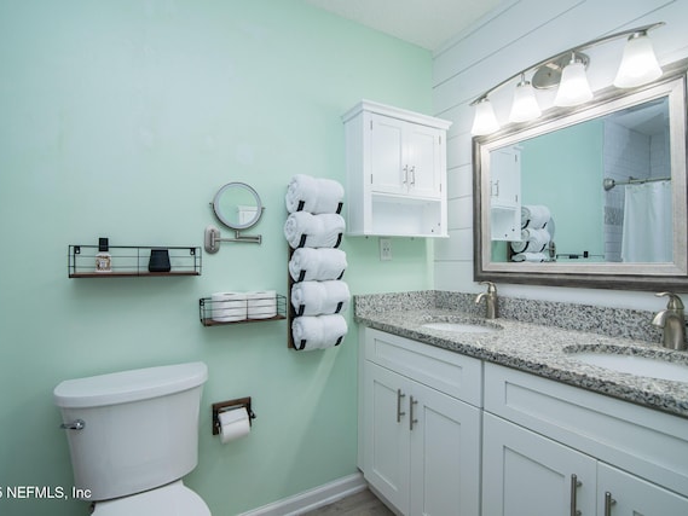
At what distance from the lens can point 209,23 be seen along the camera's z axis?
1.52 m

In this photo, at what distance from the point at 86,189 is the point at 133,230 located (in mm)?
208

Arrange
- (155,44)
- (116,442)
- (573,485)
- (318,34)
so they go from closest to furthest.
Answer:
(573,485), (116,442), (155,44), (318,34)

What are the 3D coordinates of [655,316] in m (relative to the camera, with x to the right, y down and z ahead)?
(1.05, 0.20, 1.18)

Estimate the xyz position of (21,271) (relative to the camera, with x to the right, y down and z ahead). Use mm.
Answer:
(-1110, 46, 1209)

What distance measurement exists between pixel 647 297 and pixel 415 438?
3.38 feet

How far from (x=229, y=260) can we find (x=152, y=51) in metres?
0.89

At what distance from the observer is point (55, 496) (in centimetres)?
126

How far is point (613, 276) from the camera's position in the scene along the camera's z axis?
1350 mm

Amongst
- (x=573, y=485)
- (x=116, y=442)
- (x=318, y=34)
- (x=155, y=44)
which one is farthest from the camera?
(x=318, y=34)

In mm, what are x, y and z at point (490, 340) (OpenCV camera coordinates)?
(541, 304, 1298)

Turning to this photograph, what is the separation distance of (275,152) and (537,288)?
138cm

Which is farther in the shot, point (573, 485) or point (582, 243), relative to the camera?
point (582, 243)

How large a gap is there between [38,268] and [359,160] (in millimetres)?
1351

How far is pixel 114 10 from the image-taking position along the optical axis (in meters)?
1.34

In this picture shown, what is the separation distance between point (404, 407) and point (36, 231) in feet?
5.12

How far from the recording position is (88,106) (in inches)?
51.1

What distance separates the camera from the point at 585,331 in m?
1.43

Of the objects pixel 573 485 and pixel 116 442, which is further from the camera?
pixel 116 442

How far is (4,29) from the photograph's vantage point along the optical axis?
1.19 m

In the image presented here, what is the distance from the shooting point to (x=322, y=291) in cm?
156

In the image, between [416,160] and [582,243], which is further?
[416,160]

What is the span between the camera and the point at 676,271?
1.19 metres
